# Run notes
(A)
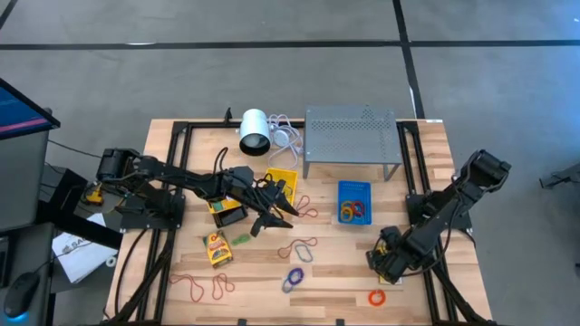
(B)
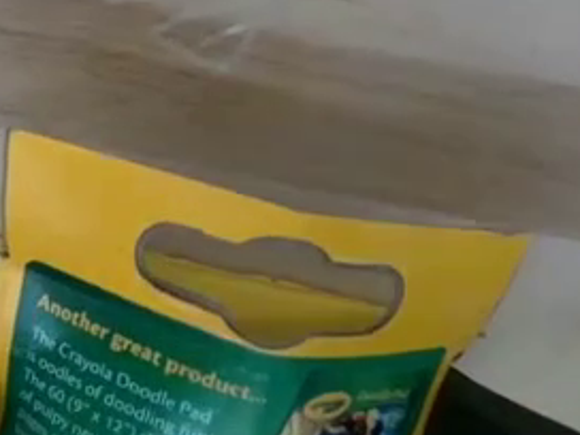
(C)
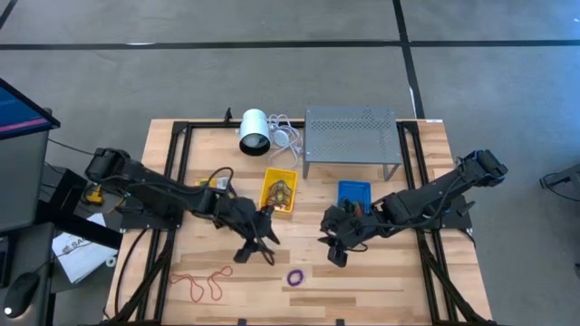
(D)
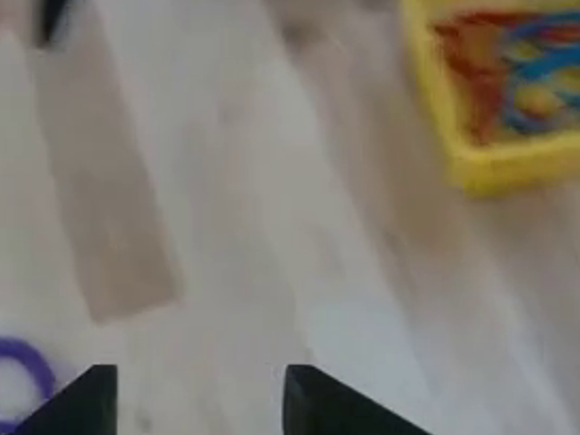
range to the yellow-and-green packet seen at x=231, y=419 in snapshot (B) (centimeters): 8.2
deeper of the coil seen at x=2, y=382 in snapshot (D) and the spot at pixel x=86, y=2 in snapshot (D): spot at pixel x=86, y=2 in snapshot (D)
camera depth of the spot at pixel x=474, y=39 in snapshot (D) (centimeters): 36.5
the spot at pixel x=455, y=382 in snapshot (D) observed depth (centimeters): 30.5
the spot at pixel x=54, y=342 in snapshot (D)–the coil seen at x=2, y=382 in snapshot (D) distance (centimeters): 3.1
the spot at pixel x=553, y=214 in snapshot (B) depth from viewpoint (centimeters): 10.8
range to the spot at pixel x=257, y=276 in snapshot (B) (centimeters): 8.4
